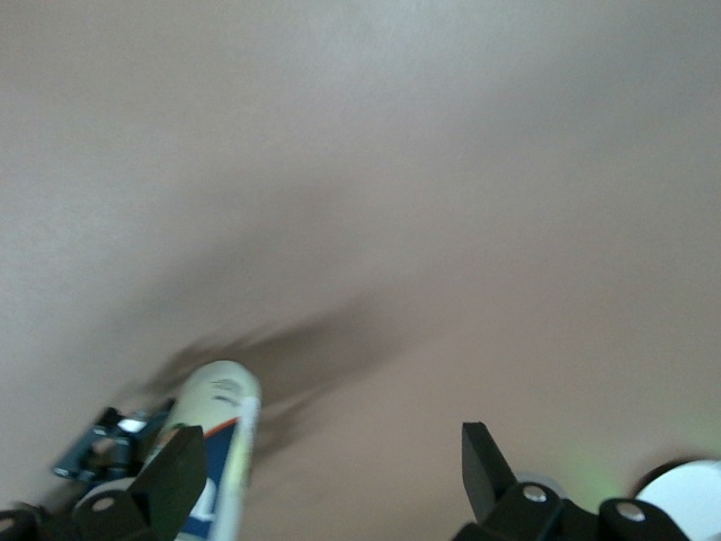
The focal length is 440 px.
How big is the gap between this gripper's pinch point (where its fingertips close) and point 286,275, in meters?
0.266

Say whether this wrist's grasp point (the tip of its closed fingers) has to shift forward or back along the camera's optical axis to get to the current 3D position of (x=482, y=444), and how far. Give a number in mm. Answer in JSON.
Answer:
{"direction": "back", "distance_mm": 34}

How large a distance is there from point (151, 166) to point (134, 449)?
0.238 m

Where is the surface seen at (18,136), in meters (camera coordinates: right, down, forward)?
(-0.280, -0.110, 0.351)

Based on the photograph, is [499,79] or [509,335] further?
[509,335]

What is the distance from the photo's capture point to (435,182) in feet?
1.324

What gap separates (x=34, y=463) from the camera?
0.445 meters

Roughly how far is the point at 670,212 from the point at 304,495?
1.653 feet

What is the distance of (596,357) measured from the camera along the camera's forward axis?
49.1 centimetres

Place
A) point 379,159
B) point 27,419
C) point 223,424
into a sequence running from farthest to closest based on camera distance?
point 27,419 → point 379,159 → point 223,424

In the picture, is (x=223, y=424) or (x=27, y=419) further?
(x=27, y=419)

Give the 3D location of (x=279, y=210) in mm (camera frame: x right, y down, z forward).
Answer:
(-75, -56, 395)

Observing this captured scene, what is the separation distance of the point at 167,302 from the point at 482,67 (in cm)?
35.7

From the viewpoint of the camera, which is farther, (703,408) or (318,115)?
(703,408)

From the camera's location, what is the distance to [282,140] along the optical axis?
0.376 metres

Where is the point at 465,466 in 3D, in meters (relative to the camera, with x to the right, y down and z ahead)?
(0.034, 0.065, 0.145)

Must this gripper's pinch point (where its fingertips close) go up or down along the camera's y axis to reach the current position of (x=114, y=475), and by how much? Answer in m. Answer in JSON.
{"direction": "down", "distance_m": 0.104}

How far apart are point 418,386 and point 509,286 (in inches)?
5.66

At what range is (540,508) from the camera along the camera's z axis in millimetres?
98

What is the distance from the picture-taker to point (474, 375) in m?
0.479

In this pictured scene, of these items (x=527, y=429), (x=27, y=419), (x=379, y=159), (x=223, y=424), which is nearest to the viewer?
(x=223, y=424)

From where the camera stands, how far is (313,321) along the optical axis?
0.435 m

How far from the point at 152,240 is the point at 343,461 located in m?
0.314

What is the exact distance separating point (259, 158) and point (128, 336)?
21.3cm

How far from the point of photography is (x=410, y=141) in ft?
1.275

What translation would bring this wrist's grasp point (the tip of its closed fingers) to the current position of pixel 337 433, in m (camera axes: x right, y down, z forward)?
(-0.018, 0.119, 0.319)

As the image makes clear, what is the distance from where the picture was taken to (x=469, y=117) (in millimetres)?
388
